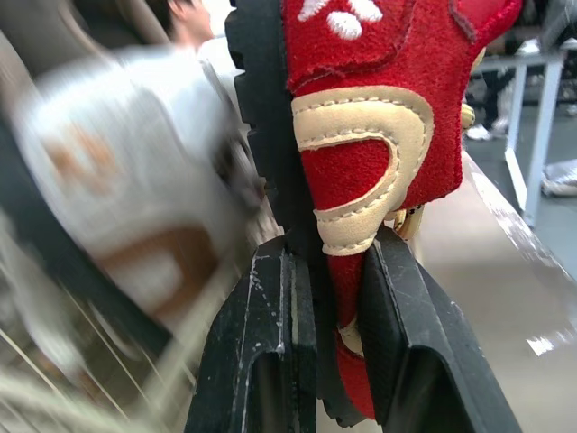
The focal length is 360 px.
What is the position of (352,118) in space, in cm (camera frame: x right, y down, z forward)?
(1.1, -1.8, 6.4)

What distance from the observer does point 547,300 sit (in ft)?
0.782

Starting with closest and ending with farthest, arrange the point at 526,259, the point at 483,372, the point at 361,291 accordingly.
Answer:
the point at 483,372 → the point at 361,291 → the point at 526,259

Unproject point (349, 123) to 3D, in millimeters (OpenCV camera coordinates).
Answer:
(10, -17, 64)

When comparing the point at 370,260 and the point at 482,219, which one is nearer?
the point at 370,260

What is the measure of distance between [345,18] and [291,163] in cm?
2.7

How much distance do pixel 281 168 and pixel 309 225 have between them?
0.044 feet

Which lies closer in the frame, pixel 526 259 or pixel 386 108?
pixel 386 108

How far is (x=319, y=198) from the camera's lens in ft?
0.226

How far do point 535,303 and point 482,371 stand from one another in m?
0.229

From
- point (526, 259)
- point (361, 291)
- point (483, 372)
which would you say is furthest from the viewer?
point (526, 259)

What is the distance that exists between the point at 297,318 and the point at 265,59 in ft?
0.159

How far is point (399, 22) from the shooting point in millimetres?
61

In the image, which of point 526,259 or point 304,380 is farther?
point 526,259

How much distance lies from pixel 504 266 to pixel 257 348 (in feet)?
0.907

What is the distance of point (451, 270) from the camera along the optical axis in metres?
0.283

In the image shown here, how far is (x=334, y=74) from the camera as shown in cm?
6.3

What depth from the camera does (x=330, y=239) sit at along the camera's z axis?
0.233ft

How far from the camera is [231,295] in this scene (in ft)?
0.222

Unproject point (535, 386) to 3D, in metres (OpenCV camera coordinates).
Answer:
(0.133, 0.093, 0.192)

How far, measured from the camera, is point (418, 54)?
0.208 ft

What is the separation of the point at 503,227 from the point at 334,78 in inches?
12.30

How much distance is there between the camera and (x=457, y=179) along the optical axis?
0.077 m
